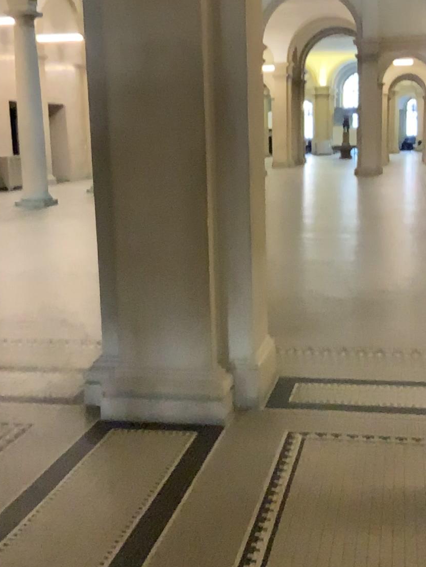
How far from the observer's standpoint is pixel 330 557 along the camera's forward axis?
9.61ft

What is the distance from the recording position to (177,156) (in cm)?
424

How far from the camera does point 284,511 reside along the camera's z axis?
130 inches

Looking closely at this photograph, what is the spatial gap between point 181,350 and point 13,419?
0.98 metres

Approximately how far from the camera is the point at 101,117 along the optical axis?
4.29 meters

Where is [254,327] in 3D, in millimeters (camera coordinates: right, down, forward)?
(236, 253, 4660)

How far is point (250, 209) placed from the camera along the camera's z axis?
4606 millimetres

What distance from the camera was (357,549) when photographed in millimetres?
2975

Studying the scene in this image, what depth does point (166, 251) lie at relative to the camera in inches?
171

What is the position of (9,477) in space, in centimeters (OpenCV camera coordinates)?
(-92, 87, 373)

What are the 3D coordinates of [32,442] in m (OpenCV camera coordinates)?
(-0.90, 0.80, 4.15)

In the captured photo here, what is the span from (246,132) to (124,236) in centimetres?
89

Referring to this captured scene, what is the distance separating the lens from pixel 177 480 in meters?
3.65

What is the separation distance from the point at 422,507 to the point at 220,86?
2318mm

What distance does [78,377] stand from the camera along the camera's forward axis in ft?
16.2
